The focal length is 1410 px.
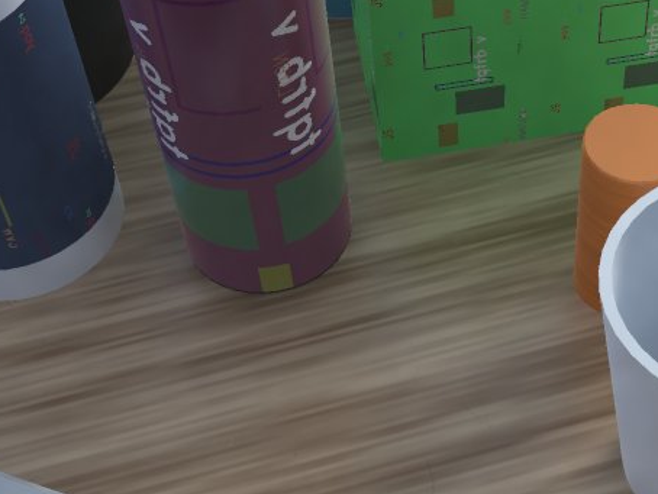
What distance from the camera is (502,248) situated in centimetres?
44.1

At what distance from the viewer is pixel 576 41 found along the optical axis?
0.438 m

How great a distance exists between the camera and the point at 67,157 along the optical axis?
1.372 ft

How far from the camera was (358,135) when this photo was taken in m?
0.479

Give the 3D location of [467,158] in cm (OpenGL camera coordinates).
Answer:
(4.6, 2.9, -46.7)

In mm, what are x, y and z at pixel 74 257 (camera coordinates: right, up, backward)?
(-79, -3, -443)

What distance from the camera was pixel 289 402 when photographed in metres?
0.412

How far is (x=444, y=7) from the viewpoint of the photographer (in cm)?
42.1

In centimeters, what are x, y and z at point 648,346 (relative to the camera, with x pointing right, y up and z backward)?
(8.7, -2.7, -37.7)

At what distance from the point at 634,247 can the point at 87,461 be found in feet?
0.550

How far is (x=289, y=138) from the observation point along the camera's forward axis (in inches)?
15.24

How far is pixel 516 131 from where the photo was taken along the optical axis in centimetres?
46.5

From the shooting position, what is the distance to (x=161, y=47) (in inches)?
14.25
